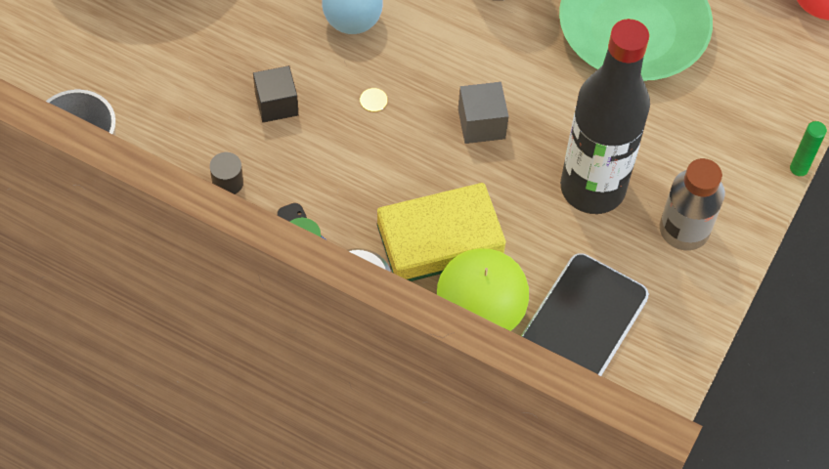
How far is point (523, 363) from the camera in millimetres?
740

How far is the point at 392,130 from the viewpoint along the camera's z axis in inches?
58.32

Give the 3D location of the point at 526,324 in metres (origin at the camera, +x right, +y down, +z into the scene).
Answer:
(0.096, 0.078, 1.390)

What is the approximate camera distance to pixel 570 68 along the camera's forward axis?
1519 mm

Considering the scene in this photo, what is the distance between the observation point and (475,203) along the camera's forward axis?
1412mm

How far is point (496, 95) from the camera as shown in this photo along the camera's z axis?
4.781 feet

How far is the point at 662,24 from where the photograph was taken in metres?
1.54

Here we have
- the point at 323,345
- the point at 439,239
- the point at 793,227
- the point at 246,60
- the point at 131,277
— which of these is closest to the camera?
the point at 323,345

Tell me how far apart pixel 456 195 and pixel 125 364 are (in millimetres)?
470

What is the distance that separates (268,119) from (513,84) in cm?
23.1

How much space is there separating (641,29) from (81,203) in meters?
0.57

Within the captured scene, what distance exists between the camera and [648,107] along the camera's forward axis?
4.369ft

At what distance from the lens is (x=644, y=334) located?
138.9 cm

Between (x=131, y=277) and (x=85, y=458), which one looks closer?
(x=131, y=277)

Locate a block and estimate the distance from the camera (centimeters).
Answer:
(276,94), 145.6 centimeters

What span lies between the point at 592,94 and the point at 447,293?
0.664ft

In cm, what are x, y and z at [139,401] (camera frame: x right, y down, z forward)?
(-18.1, 10.9, 106.4)

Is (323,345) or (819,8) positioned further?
(819,8)
